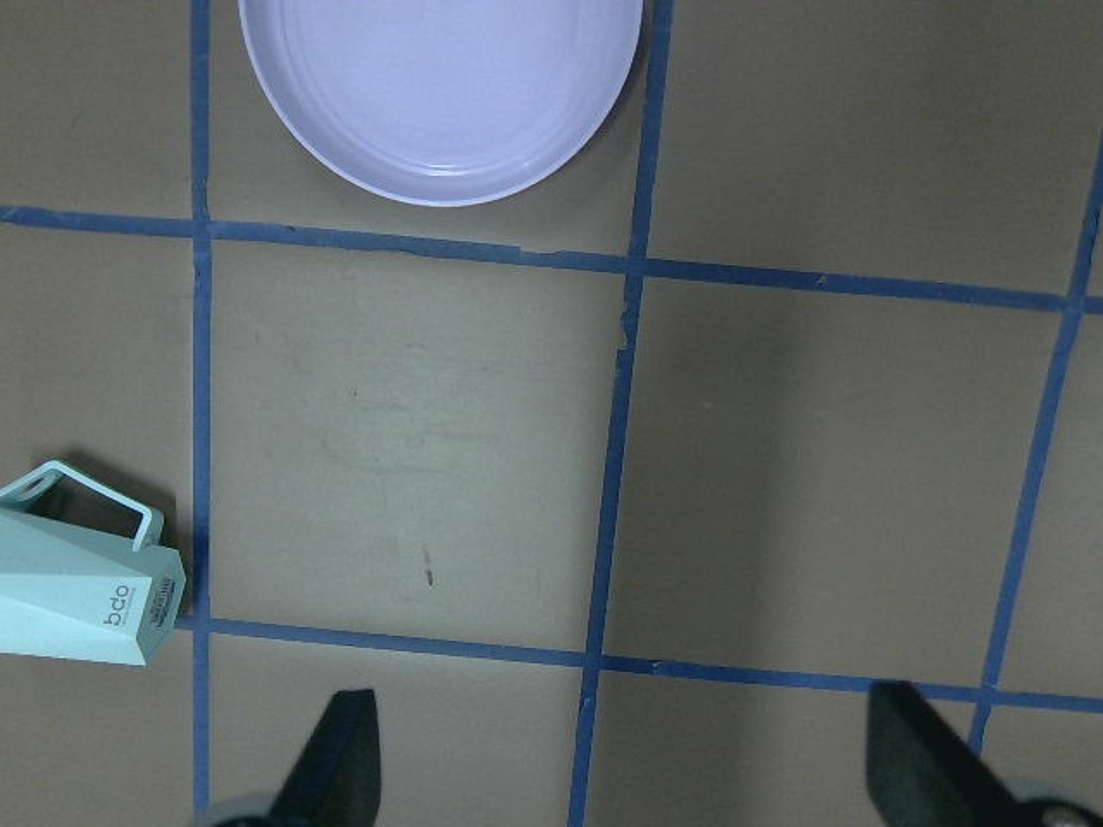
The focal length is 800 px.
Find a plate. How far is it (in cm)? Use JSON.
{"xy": [435, 102], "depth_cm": 42.0}
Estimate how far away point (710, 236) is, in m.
0.436
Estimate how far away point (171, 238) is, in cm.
44.5
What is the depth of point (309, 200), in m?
0.438
